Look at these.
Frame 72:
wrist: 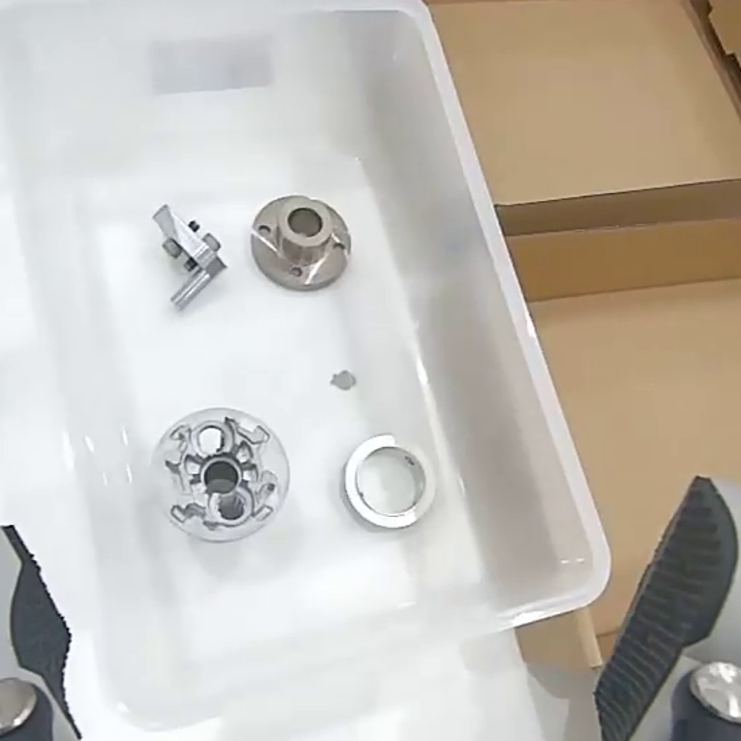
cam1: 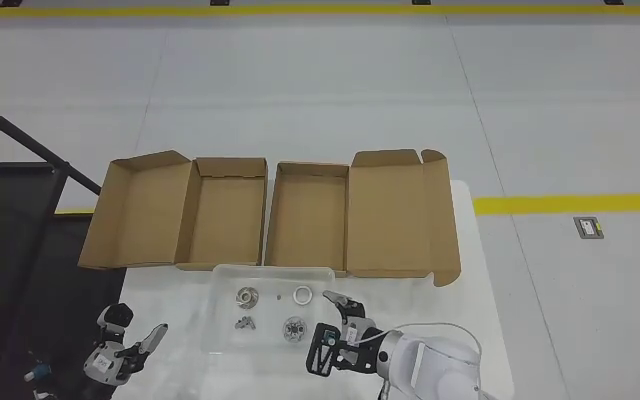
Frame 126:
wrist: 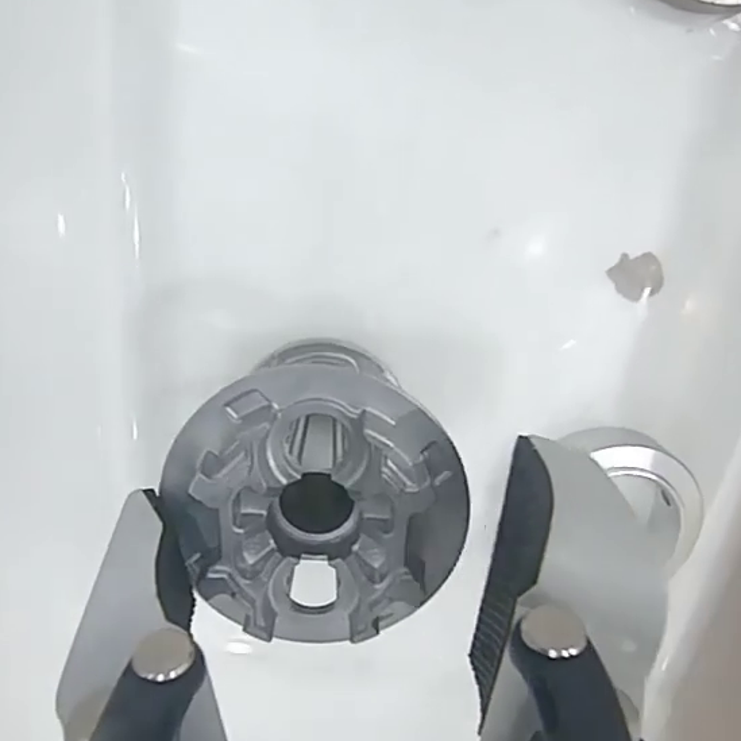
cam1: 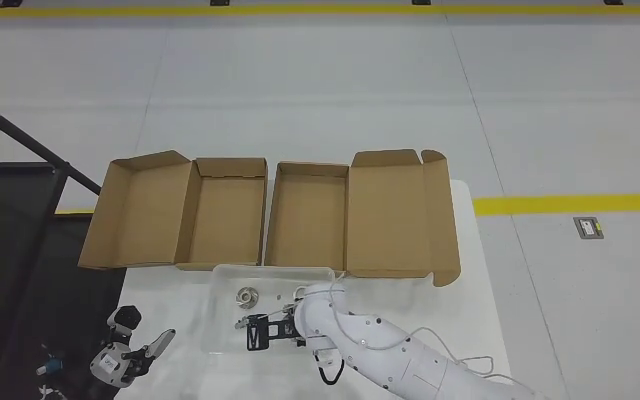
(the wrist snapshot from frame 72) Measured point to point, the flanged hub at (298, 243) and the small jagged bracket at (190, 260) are 0.06 m apart.
